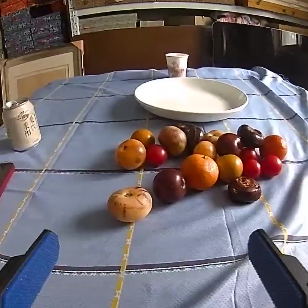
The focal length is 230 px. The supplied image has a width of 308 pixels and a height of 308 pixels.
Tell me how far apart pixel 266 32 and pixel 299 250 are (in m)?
1.523

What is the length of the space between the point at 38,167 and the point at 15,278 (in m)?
0.309

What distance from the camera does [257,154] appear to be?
0.317 m

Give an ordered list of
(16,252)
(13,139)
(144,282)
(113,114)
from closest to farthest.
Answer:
(144,282)
(16,252)
(13,139)
(113,114)

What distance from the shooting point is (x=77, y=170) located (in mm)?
330

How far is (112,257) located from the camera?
0.647 ft

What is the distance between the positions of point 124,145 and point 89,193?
0.273 ft

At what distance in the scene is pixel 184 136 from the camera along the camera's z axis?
332 mm

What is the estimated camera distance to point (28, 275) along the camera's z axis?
0.238ft

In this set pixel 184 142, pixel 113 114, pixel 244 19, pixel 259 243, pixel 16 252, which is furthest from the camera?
pixel 244 19

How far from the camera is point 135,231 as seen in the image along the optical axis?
0.227 metres

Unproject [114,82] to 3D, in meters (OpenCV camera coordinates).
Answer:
(-0.127, -0.235, 0.719)

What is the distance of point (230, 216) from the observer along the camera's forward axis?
0.773ft

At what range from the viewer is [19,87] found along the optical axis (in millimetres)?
1374

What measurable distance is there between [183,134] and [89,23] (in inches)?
55.65

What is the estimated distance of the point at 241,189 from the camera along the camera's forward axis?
25.0 cm

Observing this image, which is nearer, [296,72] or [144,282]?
[144,282]

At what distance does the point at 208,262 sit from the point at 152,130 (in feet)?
0.915

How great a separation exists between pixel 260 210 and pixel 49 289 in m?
0.234

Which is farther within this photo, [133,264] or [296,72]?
[296,72]

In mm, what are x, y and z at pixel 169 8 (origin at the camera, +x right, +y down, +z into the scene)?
(106, -1013, 1373)

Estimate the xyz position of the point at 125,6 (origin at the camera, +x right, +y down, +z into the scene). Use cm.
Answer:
(-18.2, -96.1, 126.8)
